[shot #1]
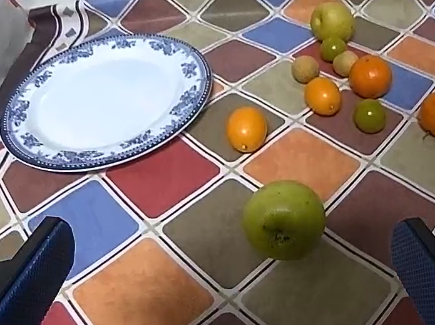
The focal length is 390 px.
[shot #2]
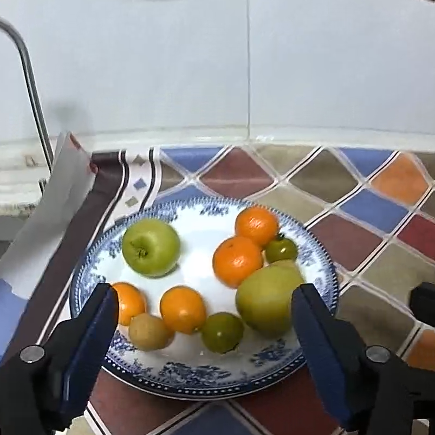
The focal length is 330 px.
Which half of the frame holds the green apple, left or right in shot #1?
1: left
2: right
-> 2
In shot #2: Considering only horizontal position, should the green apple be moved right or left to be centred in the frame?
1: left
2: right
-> 2
